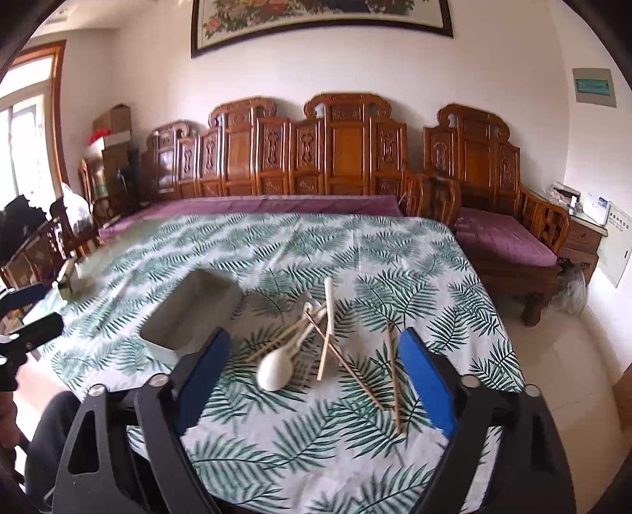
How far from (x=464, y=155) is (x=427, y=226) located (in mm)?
857

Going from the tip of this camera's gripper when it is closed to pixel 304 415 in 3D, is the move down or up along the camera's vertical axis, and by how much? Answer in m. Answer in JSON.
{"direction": "down", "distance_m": 0.153}

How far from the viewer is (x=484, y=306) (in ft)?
1.35

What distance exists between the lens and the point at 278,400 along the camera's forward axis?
290 mm

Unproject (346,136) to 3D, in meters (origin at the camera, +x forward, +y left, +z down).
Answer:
(1.281, -0.186, -0.770)

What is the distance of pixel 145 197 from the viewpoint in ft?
5.53

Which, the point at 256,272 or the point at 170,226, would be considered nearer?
the point at 256,272

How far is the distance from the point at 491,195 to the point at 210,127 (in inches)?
76.18

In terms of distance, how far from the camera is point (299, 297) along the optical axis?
0.47 meters

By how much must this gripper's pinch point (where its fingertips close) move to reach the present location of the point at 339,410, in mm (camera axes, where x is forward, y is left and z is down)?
(146, -31, 149)

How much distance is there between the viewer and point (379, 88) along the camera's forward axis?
3.741ft

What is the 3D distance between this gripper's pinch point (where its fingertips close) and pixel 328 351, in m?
0.25

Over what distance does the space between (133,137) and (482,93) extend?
2.81 metres

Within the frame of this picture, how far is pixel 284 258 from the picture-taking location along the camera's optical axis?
0.60 meters

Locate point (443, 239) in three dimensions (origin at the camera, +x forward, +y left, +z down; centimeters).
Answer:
(66.6, -39.4, -8.5)

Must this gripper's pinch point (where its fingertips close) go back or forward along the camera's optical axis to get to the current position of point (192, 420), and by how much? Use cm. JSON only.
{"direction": "back", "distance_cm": 6.1}

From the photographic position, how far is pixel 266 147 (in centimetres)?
139.9

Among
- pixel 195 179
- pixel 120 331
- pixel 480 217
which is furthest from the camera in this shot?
pixel 195 179

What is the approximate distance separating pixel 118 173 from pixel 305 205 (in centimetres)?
156.5

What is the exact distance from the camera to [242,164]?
1.47 meters

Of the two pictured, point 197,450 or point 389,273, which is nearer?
point 197,450

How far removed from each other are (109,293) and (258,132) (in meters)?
1.30

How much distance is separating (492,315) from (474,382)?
1.446ft

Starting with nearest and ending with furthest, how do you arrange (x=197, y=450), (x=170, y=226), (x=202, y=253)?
(x=197, y=450) < (x=202, y=253) < (x=170, y=226)

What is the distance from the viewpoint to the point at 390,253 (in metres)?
0.60

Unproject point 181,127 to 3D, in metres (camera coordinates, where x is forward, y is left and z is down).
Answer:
(1.442, 1.027, -1.073)
